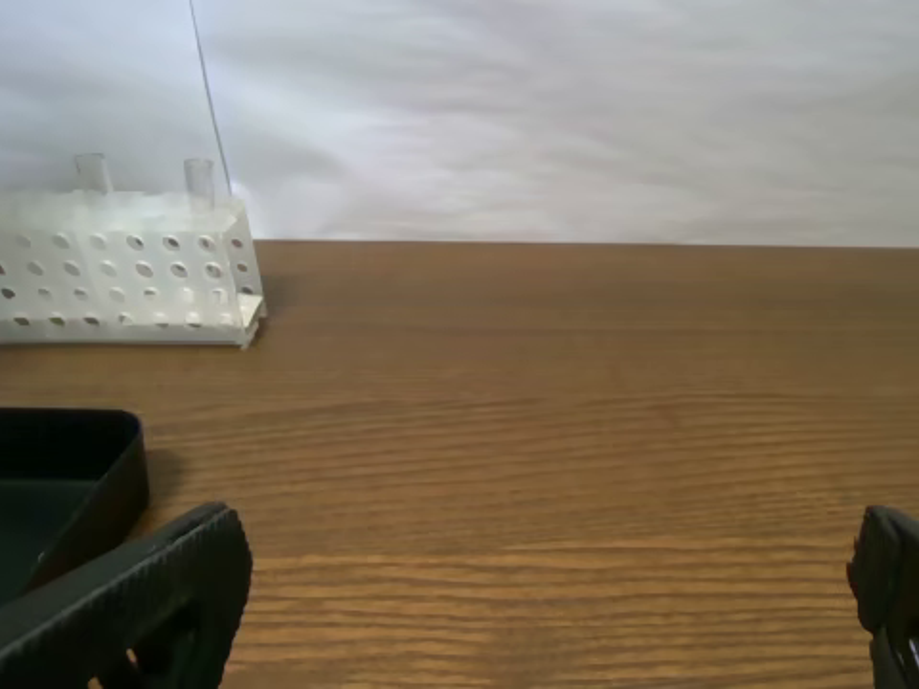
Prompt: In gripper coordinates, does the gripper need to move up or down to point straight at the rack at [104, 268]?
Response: down

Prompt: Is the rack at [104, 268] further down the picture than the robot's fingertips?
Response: no

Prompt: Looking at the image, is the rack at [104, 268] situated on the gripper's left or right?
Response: left

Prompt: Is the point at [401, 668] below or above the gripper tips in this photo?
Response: below

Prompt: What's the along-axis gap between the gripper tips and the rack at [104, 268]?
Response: 30.8 cm

